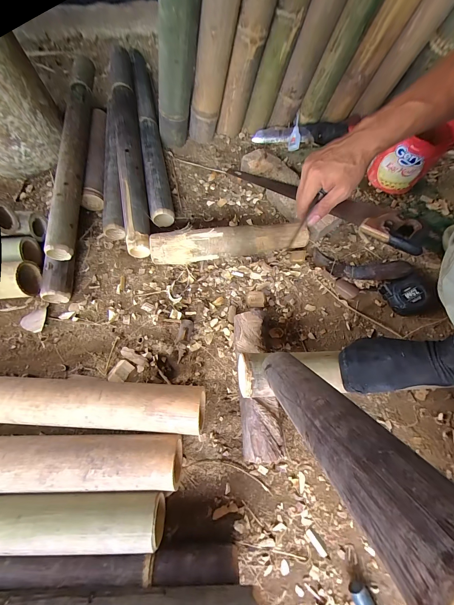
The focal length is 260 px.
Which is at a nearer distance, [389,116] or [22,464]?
[389,116]

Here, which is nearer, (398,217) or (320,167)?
(320,167)

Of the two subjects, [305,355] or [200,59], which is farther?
[200,59]

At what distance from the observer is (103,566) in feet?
1.25

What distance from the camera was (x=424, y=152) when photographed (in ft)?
1.90

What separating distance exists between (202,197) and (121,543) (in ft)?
2.35

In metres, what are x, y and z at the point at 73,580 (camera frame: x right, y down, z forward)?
(-0.222, 0.403, 0.373)

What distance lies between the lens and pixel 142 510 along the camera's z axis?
0.39m

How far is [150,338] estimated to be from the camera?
1.837 ft

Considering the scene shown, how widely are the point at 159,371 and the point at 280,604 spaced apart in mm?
422

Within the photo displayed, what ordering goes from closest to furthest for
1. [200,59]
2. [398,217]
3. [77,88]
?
[200,59], [398,217], [77,88]

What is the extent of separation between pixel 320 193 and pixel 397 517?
36.6 cm

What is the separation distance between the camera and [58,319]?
0.59m

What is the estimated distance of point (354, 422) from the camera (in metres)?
0.20

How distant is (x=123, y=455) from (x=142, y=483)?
0.05 m

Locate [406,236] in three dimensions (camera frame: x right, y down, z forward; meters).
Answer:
(0.439, -0.161, 0.631)

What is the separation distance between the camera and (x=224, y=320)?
57.3 cm

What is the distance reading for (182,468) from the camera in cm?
47.7

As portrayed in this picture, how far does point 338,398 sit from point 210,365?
0.34 metres

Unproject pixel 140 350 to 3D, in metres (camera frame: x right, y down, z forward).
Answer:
(-0.182, 0.101, 0.542)

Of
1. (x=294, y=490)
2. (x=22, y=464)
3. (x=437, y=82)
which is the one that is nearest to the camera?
(x=437, y=82)

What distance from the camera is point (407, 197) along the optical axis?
70.0 centimetres

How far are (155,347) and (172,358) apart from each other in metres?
0.04
